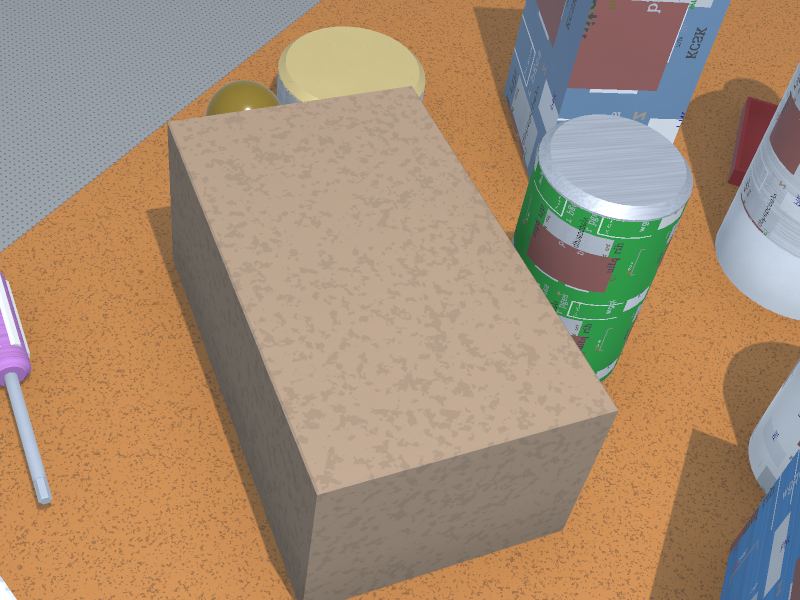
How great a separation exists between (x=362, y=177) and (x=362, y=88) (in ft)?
0.48

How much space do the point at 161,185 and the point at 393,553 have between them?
26.0cm

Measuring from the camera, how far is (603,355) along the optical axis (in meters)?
0.50

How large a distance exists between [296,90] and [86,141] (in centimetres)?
126.7

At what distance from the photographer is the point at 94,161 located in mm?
1736

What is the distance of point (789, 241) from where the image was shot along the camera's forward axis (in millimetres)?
541

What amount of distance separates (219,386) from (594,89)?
0.24m

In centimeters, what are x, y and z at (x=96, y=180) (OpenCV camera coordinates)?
(-16.3, -6.4, 57.4)

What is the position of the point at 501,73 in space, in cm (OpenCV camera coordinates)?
(6.5, -14.5, 68.6)

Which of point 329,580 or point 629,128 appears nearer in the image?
point 329,580

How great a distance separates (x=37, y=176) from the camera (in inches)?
66.80

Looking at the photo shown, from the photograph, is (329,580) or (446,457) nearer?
(446,457)

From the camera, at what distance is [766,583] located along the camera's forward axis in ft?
1.27

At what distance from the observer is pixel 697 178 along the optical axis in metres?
0.64

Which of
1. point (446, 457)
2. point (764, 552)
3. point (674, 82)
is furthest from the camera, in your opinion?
point (674, 82)

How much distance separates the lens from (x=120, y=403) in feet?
1.57

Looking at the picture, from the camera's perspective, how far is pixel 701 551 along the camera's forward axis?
467 millimetres

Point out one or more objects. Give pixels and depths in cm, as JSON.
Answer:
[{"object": "can", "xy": [601, 225], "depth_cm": 43.1}]
